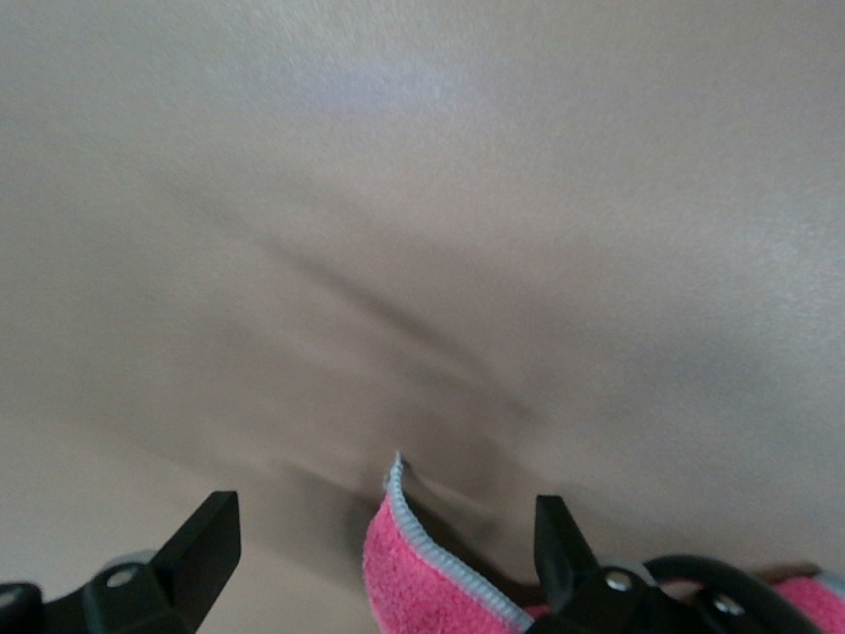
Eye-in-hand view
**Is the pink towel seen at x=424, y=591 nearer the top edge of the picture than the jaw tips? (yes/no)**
no

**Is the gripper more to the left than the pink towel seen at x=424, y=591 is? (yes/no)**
yes

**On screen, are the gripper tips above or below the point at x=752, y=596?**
above

